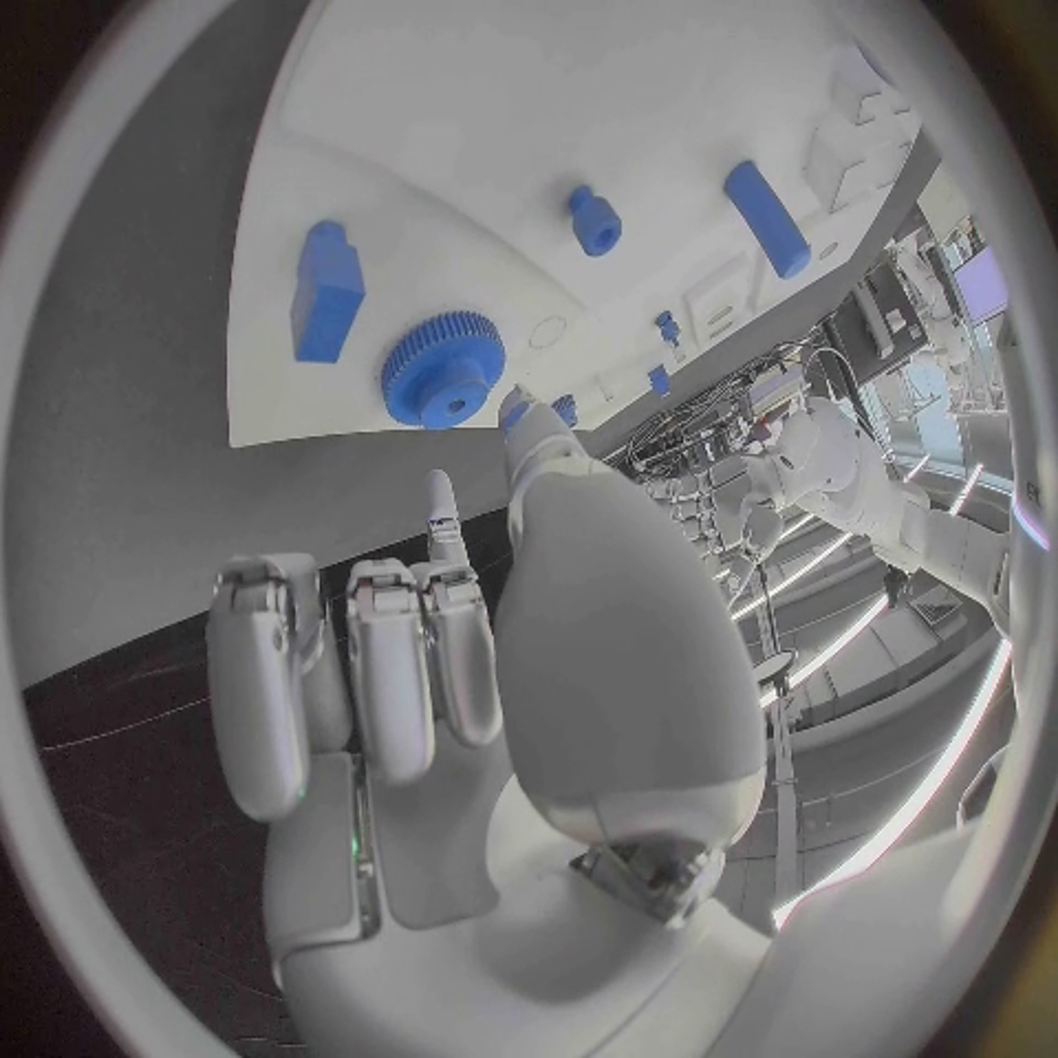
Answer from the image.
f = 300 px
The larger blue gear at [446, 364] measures 0.054 meters across.
